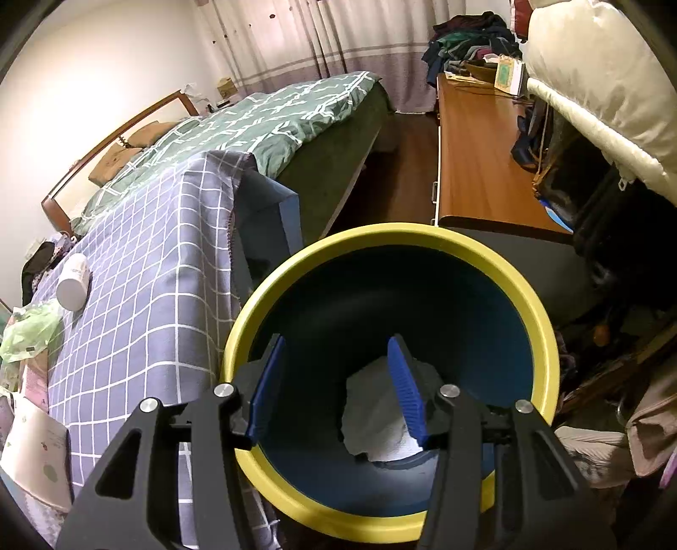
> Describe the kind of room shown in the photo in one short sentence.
It is a cluttered bedroom with a bed and curtains.
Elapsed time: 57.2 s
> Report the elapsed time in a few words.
57.2 s
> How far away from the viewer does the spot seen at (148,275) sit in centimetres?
18.5cm
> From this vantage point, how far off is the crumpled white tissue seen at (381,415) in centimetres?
32.1cm
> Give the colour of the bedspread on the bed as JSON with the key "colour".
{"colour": "green"}
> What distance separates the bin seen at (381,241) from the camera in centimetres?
22.0cm
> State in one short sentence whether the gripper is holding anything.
The gripper is open and is not holding anything.
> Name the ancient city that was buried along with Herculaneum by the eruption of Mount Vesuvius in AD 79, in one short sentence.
The city was Pompeii.
